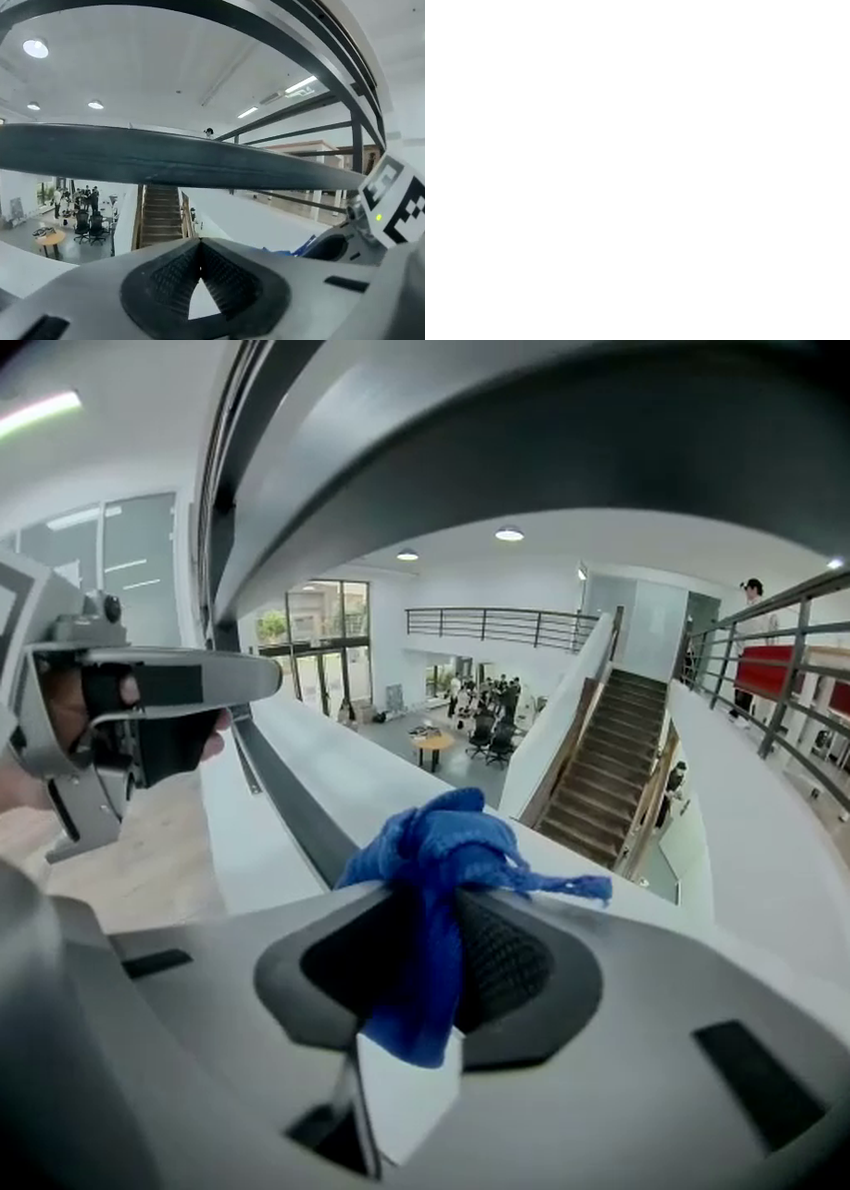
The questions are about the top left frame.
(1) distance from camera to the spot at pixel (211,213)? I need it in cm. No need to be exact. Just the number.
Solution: 228
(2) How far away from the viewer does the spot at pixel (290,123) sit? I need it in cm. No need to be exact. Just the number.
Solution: 524
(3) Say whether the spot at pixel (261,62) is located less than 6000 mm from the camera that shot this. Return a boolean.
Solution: true
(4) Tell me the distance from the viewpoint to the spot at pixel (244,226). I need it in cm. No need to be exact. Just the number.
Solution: 145
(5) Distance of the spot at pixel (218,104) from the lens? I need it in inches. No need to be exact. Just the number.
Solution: 247
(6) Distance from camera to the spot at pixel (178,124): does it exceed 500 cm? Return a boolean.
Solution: true
